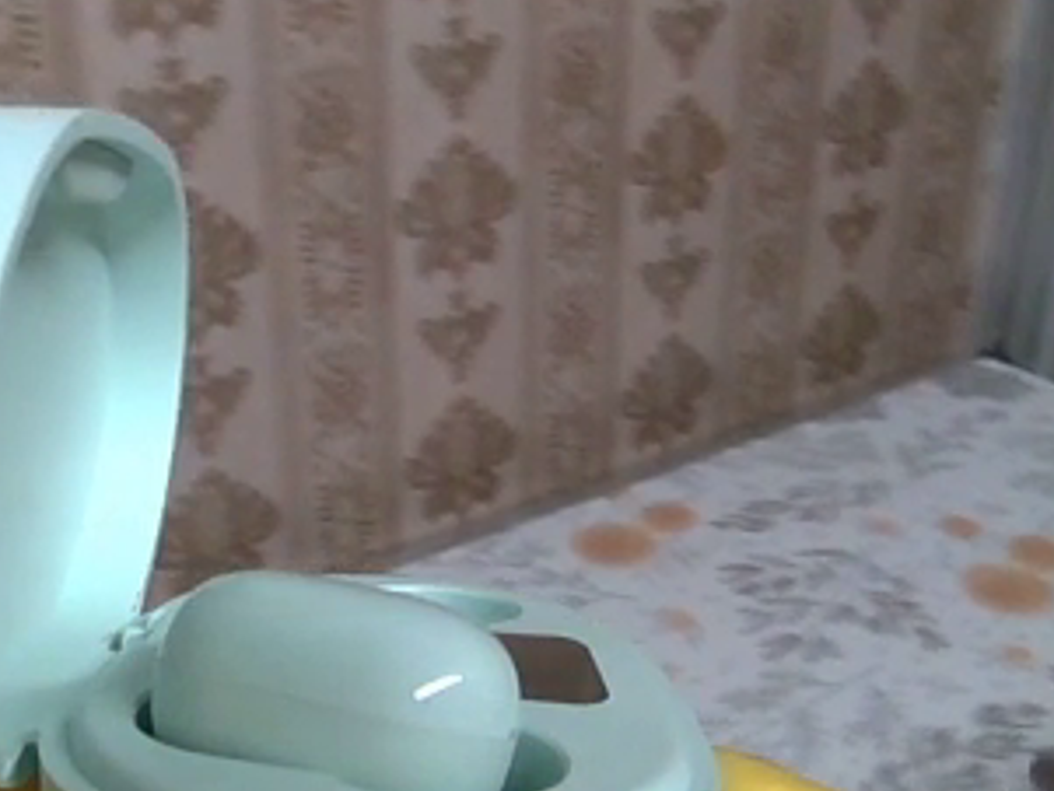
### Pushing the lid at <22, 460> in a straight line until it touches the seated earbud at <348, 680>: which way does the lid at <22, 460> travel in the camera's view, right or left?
right

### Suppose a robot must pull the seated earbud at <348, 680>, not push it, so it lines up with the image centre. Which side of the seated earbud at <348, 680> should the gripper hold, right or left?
right

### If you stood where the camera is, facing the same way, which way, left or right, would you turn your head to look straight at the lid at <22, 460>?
left

